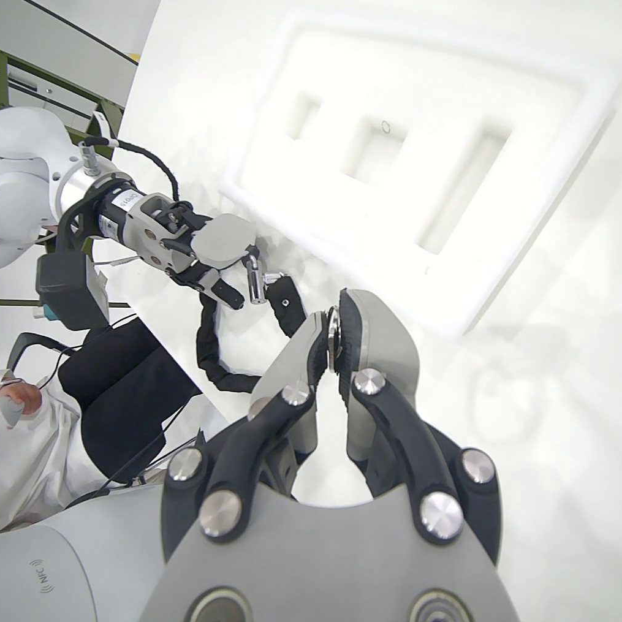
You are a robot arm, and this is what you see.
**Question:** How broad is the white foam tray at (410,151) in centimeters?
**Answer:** 20.2

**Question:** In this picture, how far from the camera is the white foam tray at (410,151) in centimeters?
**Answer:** 23.2

